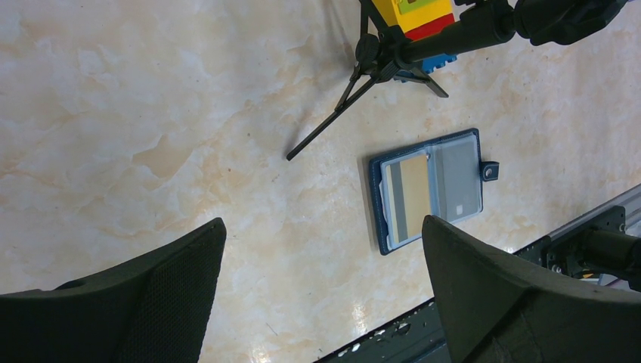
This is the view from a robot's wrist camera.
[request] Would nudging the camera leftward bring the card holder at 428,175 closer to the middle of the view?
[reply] No
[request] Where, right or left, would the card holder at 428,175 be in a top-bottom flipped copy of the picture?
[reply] Right
